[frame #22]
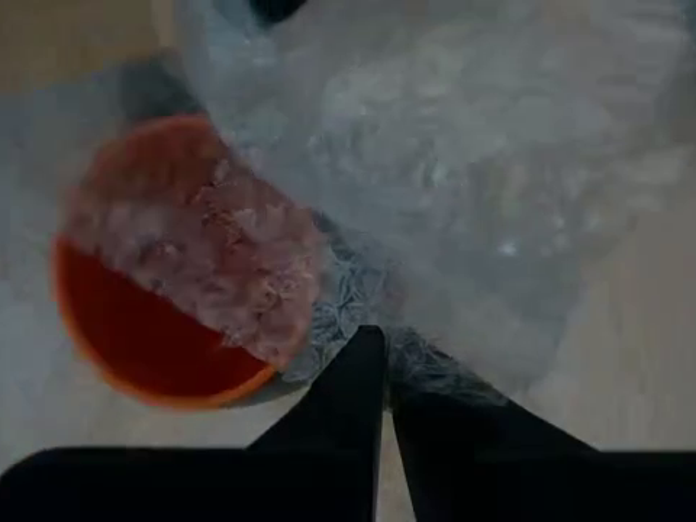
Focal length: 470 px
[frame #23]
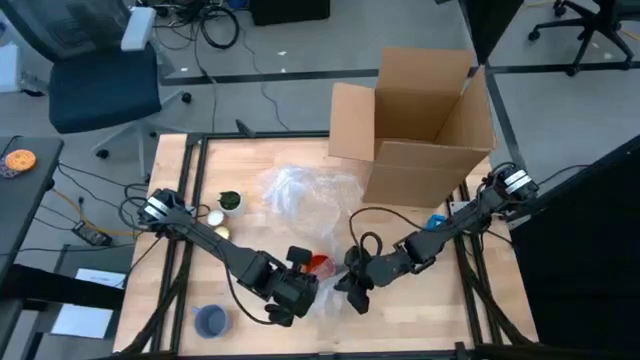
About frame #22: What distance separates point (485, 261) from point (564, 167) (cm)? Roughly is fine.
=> 6cm
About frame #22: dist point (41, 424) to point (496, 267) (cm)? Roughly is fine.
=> 27cm
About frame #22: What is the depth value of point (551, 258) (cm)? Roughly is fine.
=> 22cm
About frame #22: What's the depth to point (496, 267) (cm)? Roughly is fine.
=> 23cm
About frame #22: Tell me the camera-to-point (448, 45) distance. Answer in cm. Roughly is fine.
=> 23cm
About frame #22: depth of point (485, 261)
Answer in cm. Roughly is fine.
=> 23cm
